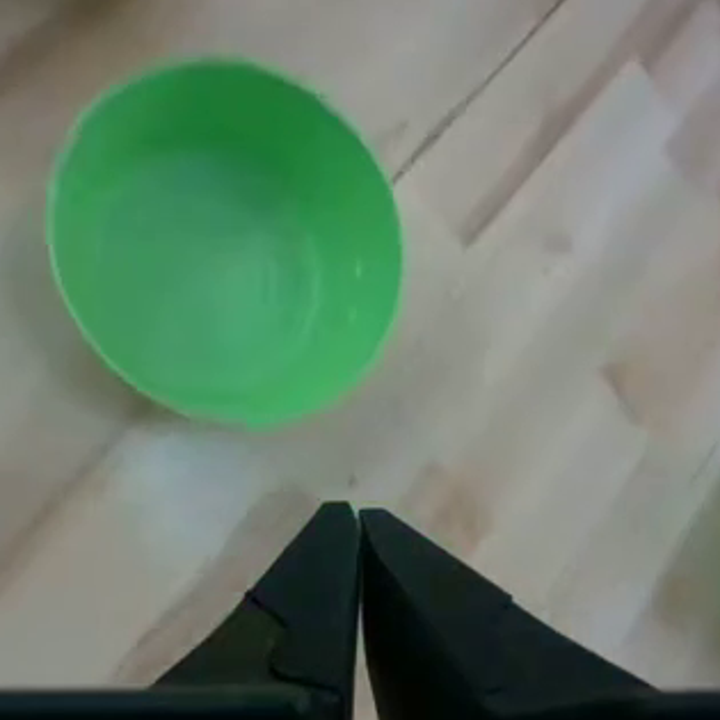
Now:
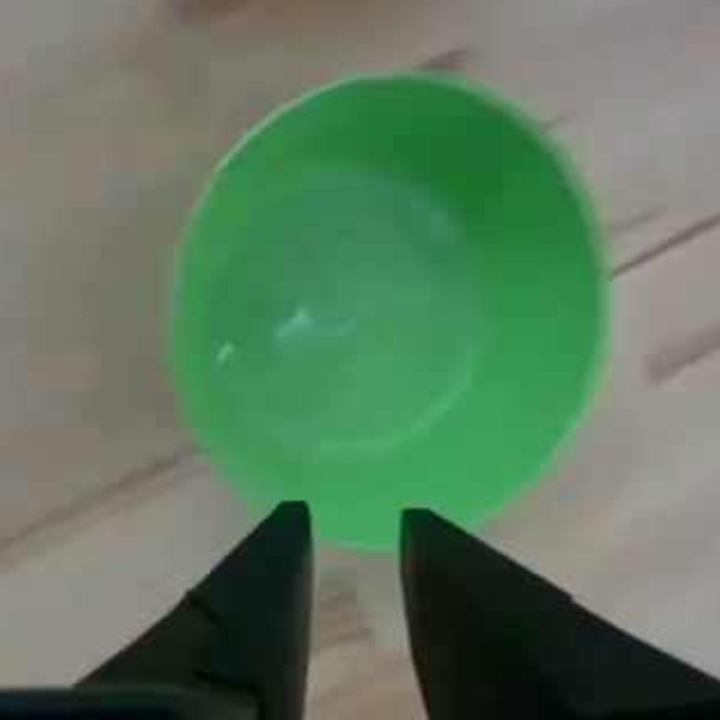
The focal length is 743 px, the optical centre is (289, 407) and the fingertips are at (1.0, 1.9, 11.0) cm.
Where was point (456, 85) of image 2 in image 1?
[221, 62]
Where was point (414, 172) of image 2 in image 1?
[215, 145]
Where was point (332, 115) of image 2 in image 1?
[132, 113]
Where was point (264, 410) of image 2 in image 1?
[177, 361]
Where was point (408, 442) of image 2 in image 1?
[298, 352]
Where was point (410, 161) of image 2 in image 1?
[207, 136]
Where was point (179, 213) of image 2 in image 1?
[46, 232]
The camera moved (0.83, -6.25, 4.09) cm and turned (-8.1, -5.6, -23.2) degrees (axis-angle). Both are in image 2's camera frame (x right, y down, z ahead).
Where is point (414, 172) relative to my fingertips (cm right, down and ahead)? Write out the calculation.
Match in image 1: (215, 145)
Lens distortion: small
Corrected for the turn = (215, 145) rotated by (8.1, 5.6, 23.2) degrees = (422, 28)
Shift in y = 28 - 172 = -144 px
Pixels from centre = 28 - 407 = -379 px
Depth = (focal length · move down - pixels from centre · move ahead) / shift = (743 · (-6.25) - (-379) · 4.09) / (-144) = (-4643.75 - (-1550.11)) / (-144) = -3093.64 / (-144) = 21.5 cm
Right of the camera = (x - centre x) · depth / focal length = (414 - 289) · 21.5 / 743 = 3.6 cm
Down from the camera = (y - centre y) · depth / focal length = (172 - 407) · 21.5 / 743 = -6.8 cm
From the fingertips = (right, down, depth) - fingertips = (3.6, -6.8, 21.5) - (1.0, 1.9, 11.0) = (2.6, -8.7, 10.5) cm
Between the fingers? no
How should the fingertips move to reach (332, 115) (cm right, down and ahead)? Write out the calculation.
Match in image 1: (132, 113)
Lens distortion: small
Corrected for the turn = (132, 113) rotated by (8.1, 5.6, 23.2) degrees = (354, -38)
Shift in y = -38 - 115 = -153 px
Pixels from centre = -38 - 407 = -445 px
Depth = (focal length · move down - pixels from centre · move ahead) / shift = (743 · (-6.25) - (-445) · 4.09) / (-153) = (-4643.75 - (-1820.05)) / (-153) = -2823.7 / (-153) = 18.5 cm
Right of the camera = (x - centre x) · depth / focal length = (332 - 289) · 18.5 / 743 = 1.1 cm
Down from the camera = (y - centre y) · depth / focal length = (115 - 407) · 18.5 / 743 = -7.3 cm
From the fingertips = (right, down, depth) - fingertips = (1.1, -7.3, 18.5) - (1.0, 1.9, 11.0) = (0.1, -9.2, 7.5) cm
Between the fingers? no
